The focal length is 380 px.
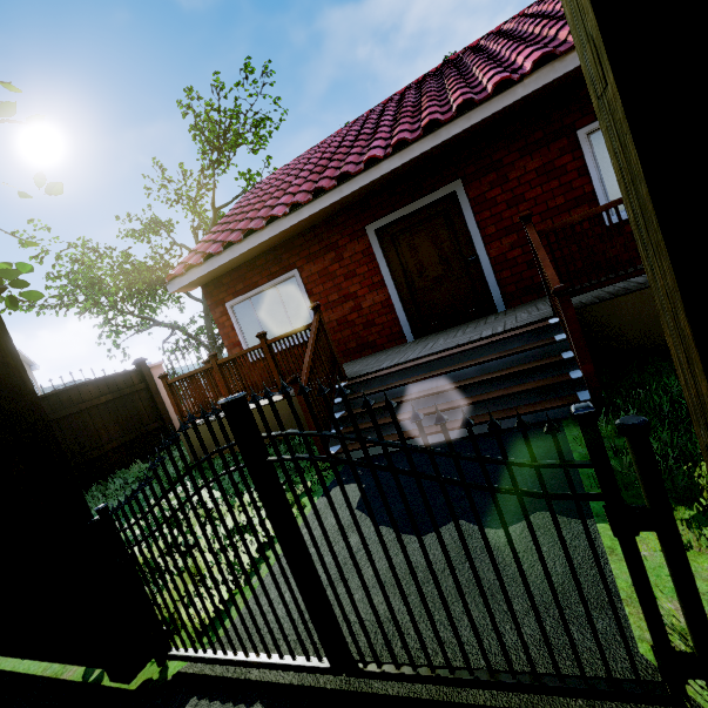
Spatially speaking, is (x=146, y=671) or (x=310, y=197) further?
(x=310, y=197)

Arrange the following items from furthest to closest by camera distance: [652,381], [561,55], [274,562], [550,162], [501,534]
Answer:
[550,162] > [561,55] > [652,381] > [274,562] > [501,534]

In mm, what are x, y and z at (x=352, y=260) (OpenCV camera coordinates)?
(-27, -1766, 7027)

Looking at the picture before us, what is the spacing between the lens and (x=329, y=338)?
5370 mm

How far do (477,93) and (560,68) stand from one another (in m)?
1.11

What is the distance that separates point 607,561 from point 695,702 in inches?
25.4

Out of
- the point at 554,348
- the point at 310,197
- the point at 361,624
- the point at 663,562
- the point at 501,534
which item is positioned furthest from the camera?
the point at 310,197

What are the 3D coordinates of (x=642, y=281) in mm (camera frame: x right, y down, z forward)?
(3201, -813, 4214)

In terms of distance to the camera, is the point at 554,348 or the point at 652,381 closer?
the point at 652,381

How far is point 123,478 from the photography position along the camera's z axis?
7354mm

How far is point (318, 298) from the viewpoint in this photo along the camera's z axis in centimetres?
747

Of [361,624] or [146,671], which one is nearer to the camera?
[361,624]

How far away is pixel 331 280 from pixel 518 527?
571 centimetres

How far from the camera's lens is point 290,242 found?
741 cm

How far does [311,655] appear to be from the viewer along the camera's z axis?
2058 mm

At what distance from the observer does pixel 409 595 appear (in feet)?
7.19

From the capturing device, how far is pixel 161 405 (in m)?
9.52

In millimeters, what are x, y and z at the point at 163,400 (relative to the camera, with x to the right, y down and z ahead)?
(-4959, 1211, 9712)

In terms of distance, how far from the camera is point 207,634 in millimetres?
2174

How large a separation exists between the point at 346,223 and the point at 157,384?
6527 millimetres

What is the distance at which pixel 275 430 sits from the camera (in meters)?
6.07

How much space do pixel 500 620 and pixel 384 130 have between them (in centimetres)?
740

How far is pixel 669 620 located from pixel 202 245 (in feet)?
30.8
